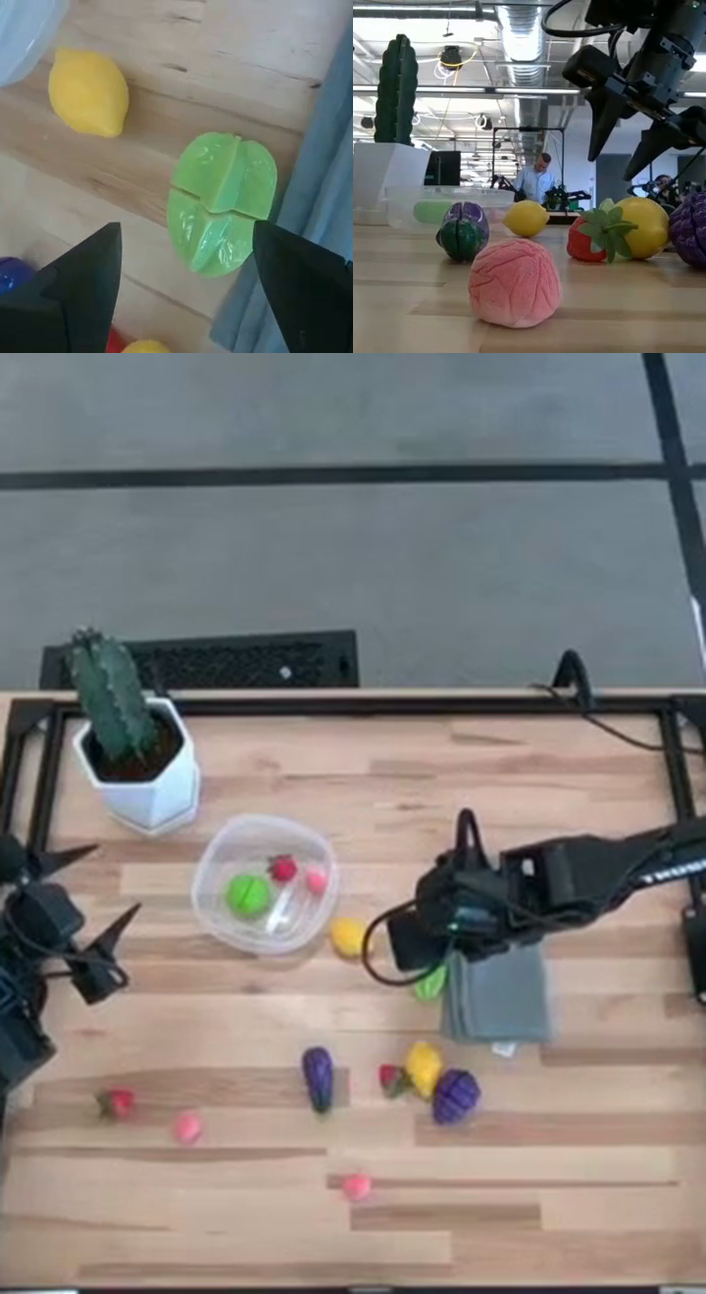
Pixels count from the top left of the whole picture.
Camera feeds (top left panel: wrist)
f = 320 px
Q1. Would the yellow lemon located at (89, 90) make it through a 3 cm-wide passage?
A1. no

Q2. Estimate the distance between the camera and the yellow lemon located at (89, 90).
A2. 16.6 cm

